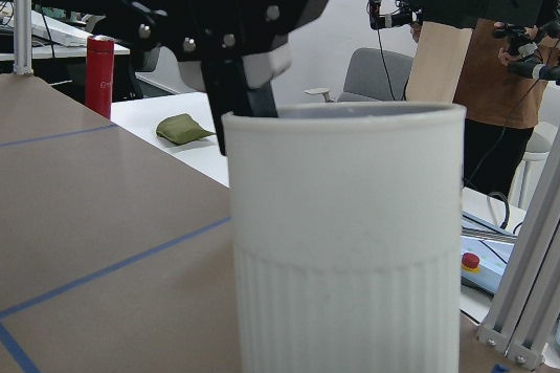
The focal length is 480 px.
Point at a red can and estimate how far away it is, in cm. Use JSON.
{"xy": [99, 74], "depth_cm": 121.0}
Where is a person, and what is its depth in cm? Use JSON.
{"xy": [499, 81], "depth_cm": 149.7}
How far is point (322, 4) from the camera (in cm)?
16.9
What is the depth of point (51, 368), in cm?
43.7
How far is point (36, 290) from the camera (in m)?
0.53
